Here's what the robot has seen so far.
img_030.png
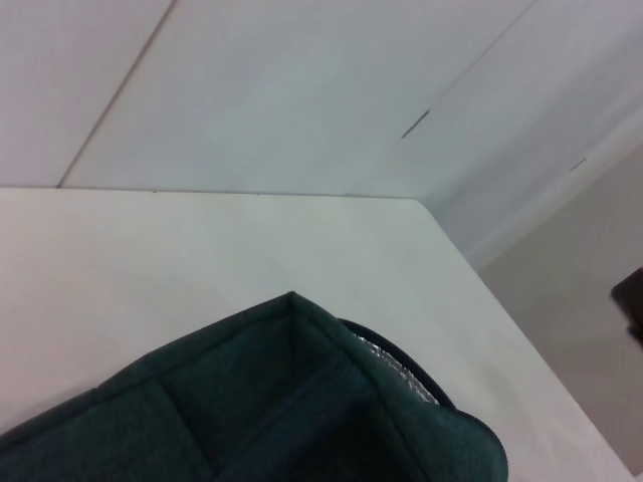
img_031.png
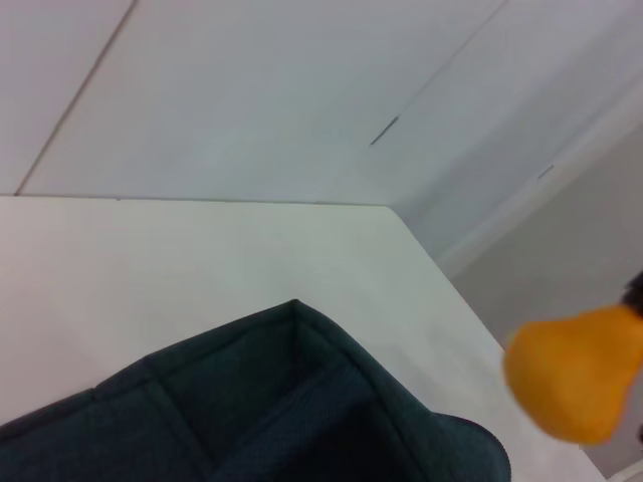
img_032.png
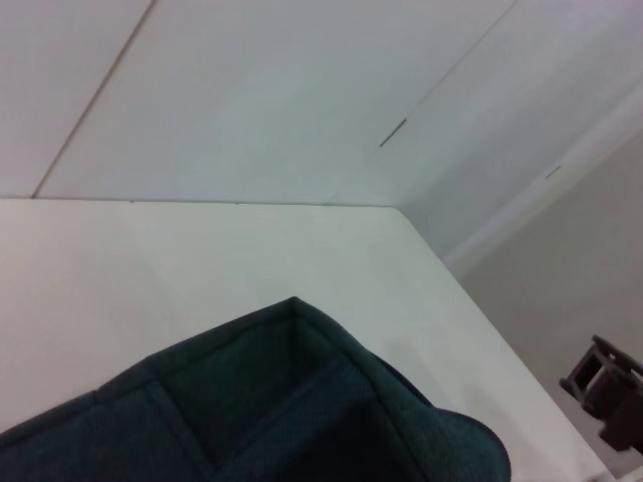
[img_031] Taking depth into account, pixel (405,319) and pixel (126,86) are 417 mm apart.
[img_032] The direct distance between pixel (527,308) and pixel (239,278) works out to 1093 mm.
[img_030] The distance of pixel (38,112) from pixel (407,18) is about 284 mm.
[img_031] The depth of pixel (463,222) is 1184 mm.
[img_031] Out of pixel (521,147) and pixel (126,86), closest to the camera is pixel (126,86).
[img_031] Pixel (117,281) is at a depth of 433 mm.
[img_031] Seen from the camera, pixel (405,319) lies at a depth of 694 mm.
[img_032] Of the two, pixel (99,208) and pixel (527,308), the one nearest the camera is pixel (99,208).
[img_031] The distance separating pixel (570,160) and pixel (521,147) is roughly 309 mm.
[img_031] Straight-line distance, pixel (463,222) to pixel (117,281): 866 mm.
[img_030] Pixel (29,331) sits 351 mm from the camera.
